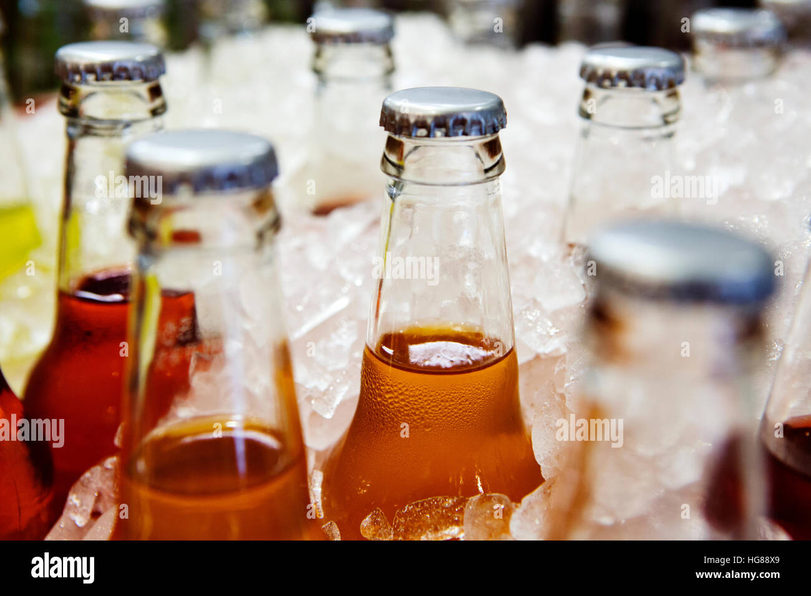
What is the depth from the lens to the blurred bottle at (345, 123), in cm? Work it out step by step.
Edge pixels: (350, 9), (349, 205)
Actual span across the line of sight ≈ 8.1 cm
Apparent span = √((350 − 349)² + (205 − 9)²) = 196 px
Focal length ≈ 720 px
Depth = focal length × actual span / apparent span = 720 × 8.1 / 196 = 29.8 cm
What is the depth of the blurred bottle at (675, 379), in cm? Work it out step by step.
Edge pixels: (661, 219), (661, 540)
Actual span across the line of sight ≈ 4.6 cm
Apparent span = 540 − 219 = 321 px
Depth = focal length × actual span / apparent span = 720 × 4.6 / 321 = 10.3 cm
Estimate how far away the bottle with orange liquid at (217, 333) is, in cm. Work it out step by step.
Edge pixels: (217, 129), (217, 539)
Actual span across the line of sight ≈ 8.1 cm
Apparent span = 539 − 129 = 410 px
Depth = focal length × actual span / apparent span = 720 × 8.1 / 410 = 14.2 cm
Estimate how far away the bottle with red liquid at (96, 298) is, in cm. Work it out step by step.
Edge pixels: (108, 40), (64, 501)
Actual span across the line of sight ≈ 12.7 cm
Apparent span = √((108 − 64)² + (501 − 40)²) = 463 px
Depth = focal length × actual span / apparent span = 720 × 12.7 / 463 = 19.7 cm
